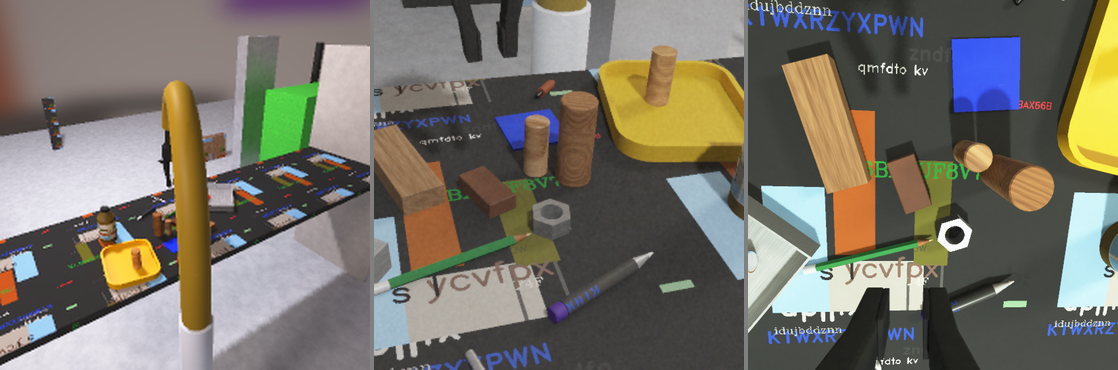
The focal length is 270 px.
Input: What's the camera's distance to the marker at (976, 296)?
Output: 293 mm
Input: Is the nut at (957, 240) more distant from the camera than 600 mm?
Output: no
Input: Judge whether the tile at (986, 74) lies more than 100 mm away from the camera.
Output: yes
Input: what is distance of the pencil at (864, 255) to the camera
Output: 277 mm
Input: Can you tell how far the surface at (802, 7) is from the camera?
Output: 233 mm
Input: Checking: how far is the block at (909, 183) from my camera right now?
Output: 257 mm
